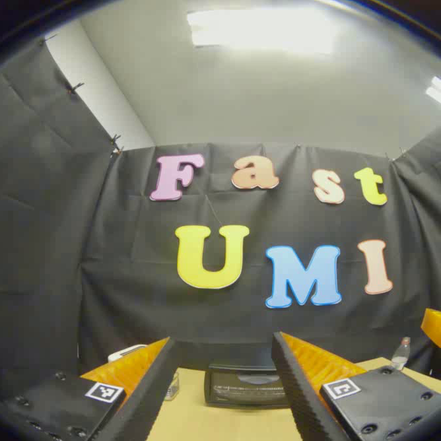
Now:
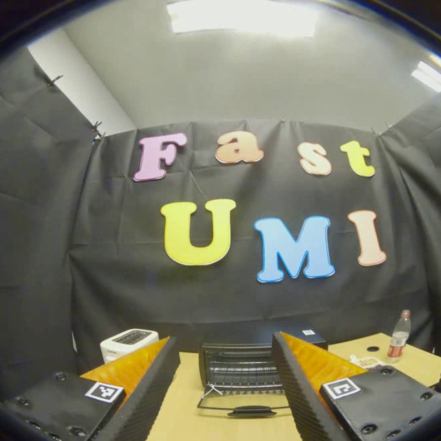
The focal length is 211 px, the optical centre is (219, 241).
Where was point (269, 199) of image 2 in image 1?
[281, 226]
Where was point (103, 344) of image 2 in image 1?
[110, 357]
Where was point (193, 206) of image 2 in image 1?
[207, 231]
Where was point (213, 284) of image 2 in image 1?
[222, 307]
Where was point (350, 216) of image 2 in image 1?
[359, 245]
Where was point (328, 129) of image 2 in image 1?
[343, 154]
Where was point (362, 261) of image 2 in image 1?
[368, 289]
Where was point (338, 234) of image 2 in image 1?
[347, 263]
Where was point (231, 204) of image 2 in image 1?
[245, 230]
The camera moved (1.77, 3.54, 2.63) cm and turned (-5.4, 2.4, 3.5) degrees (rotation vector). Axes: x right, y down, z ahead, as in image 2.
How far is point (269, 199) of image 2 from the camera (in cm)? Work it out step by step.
Match in image 1: (281, 226)
Lens distortion: too large to triangulate
Depth by eye ~ 98.0 cm
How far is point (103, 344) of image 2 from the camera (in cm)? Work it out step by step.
Match in image 1: (110, 357)
Lens distortion: too large to triangulate
Depth by eye ~ 51.4 cm
